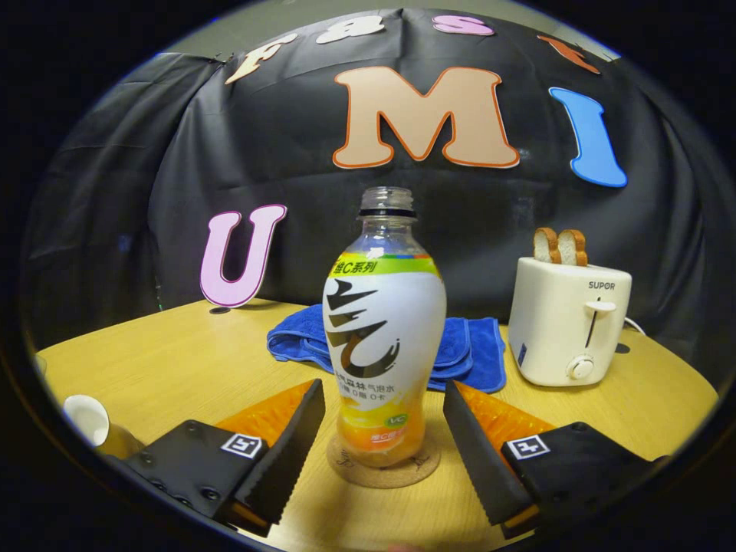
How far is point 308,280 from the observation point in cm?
47.4

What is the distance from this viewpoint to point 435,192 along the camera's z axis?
343mm

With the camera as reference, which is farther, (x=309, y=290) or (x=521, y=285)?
(x=309, y=290)

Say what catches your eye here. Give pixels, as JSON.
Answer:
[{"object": "coaster", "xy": [383, 475]}]

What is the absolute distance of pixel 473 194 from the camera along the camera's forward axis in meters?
0.325

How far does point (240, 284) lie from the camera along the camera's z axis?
461 millimetres

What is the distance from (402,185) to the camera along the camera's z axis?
356 mm

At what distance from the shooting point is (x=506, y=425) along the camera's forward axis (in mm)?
76

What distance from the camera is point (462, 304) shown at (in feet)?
1.247

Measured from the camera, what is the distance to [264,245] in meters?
0.456

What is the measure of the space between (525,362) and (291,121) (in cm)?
59.6

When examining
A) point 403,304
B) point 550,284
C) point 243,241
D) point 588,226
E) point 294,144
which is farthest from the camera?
point 243,241

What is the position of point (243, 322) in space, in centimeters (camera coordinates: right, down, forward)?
(-23.2, 9.4, 40.3)

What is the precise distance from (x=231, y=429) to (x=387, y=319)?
0.090 m

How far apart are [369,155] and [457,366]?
1.196 ft

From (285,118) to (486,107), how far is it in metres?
0.390

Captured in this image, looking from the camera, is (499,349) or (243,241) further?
(243,241)

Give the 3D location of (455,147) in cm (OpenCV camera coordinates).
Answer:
(12.8, -22.4, 30.7)
